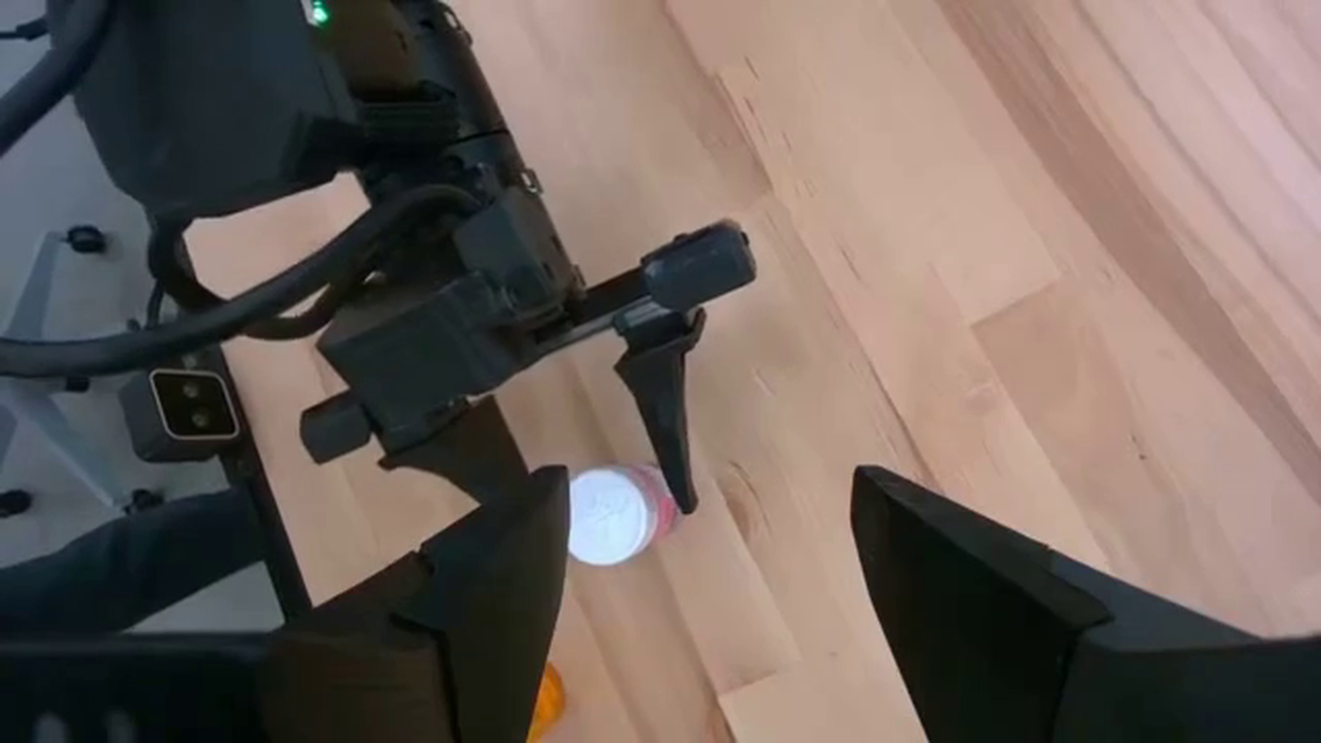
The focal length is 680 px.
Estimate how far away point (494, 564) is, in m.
0.07
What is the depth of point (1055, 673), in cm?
6.1
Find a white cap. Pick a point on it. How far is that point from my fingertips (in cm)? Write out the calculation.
Where the fingertips would meet: at (720, 489), depth: about 10.9 cm
White cap: at (611, 527), depth: about 26.5 cm
Ahead = object depth - fingertip depth = 26.5 - 10.9 = 15.6 cm
Right of the fingertips: about -2.8 cm
Down from the fingertips: about 4.1 cm
Distance = sqrt(ahead^2 + right^2 + down^2) = sqrt(15.6^2 + (-2.8)^2 + 4.1^2) = 16.4 cm
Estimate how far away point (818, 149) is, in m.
0.34
